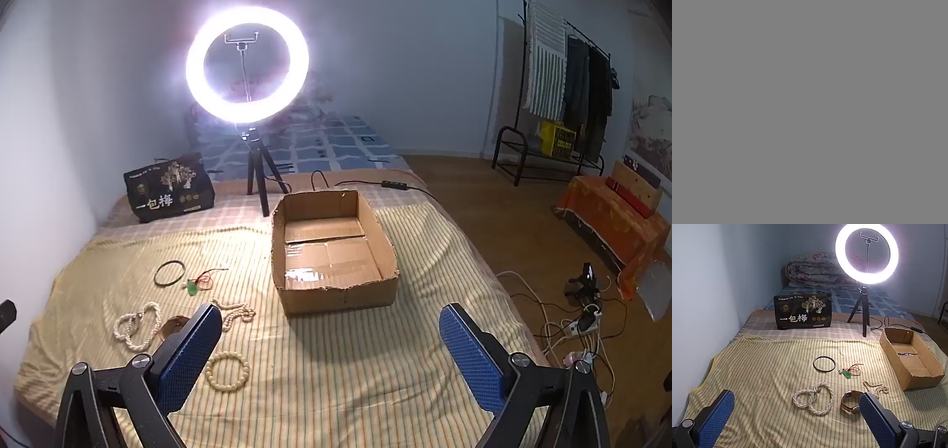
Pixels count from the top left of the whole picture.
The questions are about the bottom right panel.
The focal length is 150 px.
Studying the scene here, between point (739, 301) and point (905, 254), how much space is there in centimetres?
198.3

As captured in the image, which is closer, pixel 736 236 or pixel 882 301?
pixel 736 236

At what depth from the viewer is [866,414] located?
0.090 meters

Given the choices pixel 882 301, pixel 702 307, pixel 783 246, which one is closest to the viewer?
pixel 702 307

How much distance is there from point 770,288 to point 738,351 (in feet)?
2.149

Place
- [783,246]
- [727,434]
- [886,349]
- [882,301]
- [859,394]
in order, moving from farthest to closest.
[783,246] → [882,301] → [886,349] → [859,394] → [727,434]

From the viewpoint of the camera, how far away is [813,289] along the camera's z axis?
4.091 feet

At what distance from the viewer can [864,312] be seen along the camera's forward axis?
602 mm

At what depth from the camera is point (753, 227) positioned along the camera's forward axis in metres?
0.649

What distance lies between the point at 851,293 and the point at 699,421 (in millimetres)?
1307

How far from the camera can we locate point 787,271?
122.3 centimetres

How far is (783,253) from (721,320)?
1103mm

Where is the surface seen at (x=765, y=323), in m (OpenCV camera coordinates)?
(-0.202, -0.058, 0.679)

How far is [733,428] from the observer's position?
0.259 meters

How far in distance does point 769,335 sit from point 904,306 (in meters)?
1.998

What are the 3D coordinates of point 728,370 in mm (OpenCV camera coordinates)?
(-250, 105, 407)

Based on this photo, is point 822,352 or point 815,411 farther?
point 822,352

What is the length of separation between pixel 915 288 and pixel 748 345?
2.163 m

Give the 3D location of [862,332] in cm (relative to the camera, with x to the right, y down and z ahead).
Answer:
(23.0, -1.8, 63.4)

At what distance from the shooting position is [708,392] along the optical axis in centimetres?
33.1

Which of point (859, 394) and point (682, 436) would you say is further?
point (859, 394)

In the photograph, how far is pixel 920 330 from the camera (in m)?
0.655

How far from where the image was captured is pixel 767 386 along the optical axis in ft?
1.239
